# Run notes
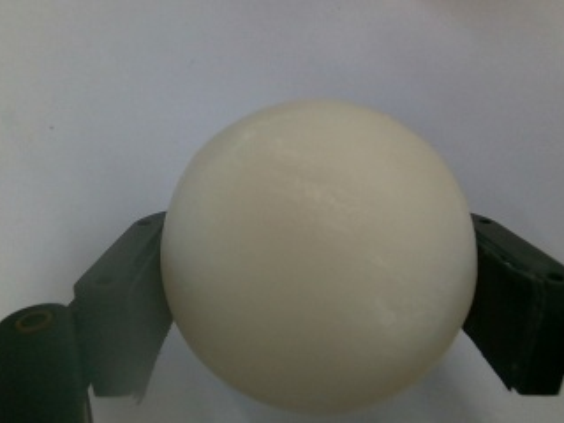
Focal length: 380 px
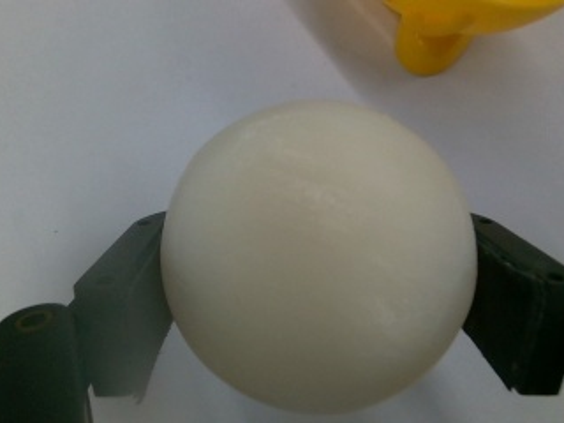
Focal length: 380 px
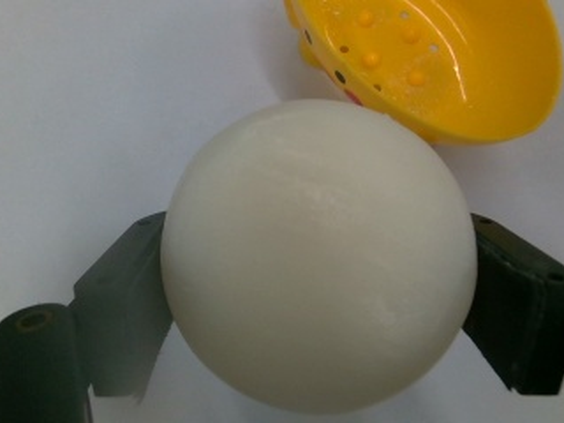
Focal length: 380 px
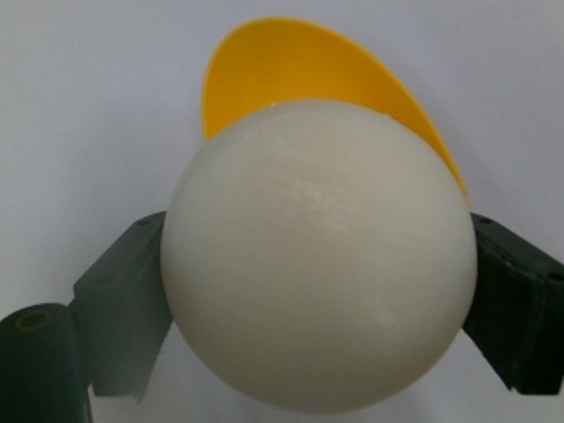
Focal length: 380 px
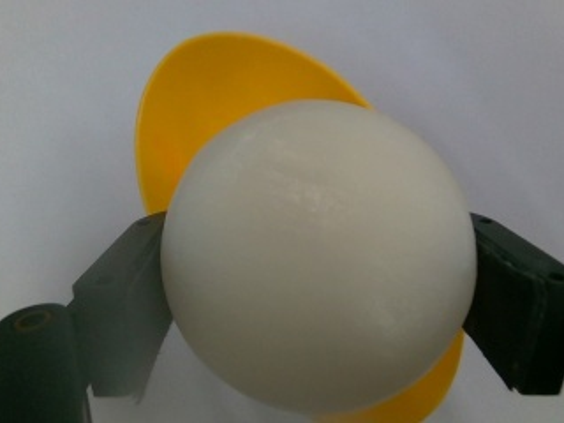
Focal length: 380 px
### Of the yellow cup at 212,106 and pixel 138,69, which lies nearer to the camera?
yellow cup at 212,106

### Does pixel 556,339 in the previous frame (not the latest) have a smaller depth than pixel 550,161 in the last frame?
yes

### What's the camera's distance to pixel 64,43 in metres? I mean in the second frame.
0.195

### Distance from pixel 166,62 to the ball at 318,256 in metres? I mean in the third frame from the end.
0.175

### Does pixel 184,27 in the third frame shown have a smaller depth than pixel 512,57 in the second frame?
no

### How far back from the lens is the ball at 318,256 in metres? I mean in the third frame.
0.068

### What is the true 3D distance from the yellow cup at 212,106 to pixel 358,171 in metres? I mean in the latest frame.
0.083

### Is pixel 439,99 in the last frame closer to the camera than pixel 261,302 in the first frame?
no

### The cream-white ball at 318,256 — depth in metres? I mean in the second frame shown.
0.067

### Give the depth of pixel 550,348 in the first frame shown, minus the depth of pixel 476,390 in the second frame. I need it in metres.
-0.077

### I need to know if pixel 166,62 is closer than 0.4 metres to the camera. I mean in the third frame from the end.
yes

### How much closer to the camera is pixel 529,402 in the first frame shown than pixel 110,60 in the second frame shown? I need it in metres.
0.066

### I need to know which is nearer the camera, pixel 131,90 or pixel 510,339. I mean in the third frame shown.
pixel 510,339

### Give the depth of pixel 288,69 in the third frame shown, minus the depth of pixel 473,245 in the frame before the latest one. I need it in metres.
0.118

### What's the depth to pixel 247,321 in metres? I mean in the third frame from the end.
0.070

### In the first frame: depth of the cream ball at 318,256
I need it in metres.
0.067

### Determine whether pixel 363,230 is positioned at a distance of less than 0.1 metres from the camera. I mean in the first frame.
yes

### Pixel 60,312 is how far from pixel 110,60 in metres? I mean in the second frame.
0.165

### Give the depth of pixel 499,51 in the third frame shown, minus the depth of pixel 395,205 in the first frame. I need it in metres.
0.086

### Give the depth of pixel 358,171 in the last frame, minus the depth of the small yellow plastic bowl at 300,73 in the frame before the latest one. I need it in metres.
-0.086

